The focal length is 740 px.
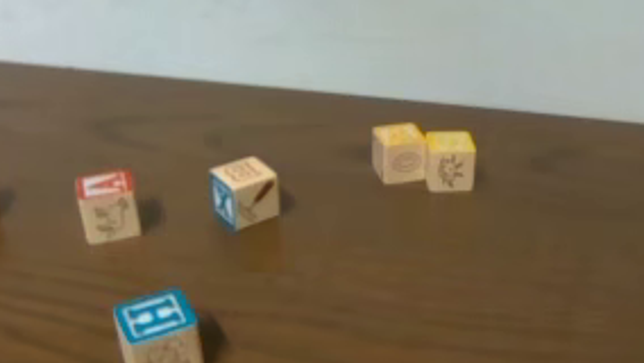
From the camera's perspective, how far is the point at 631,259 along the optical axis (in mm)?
410

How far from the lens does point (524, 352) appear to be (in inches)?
13.72

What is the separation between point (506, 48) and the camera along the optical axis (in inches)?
22.21

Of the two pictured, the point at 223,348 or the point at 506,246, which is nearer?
the point at 223,348

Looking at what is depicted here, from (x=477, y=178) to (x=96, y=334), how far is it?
0.850 feet

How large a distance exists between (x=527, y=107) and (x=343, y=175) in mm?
176

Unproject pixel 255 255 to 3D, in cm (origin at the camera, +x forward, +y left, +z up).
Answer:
(43.3, 3.6, -4.2)

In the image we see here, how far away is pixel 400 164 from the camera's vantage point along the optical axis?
0.485 m

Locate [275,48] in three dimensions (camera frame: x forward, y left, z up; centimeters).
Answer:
(62.4, 3.4, 10.9)

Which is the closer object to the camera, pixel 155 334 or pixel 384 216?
pixel 155 334

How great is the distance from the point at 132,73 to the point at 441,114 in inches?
10.78

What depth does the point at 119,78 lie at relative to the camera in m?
0.670

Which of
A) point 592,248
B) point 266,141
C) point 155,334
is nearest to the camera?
point 155,334

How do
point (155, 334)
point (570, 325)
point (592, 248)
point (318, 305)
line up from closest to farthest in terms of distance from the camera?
point (155, 334) → point (570, 325) → point (318, 305) → point (592, 248)

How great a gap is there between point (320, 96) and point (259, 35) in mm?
69

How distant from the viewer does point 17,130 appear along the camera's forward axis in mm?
583

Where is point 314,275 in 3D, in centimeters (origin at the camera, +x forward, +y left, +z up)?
(41.2, 0.2, -5.2)

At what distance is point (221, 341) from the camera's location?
1.213 ft

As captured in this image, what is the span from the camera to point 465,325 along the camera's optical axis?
36.8cm

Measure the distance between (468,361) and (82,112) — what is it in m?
0.390

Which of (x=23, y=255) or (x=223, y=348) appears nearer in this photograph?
(x=223, y=348)

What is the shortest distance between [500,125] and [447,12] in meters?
0.097

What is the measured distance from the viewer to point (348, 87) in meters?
0.622
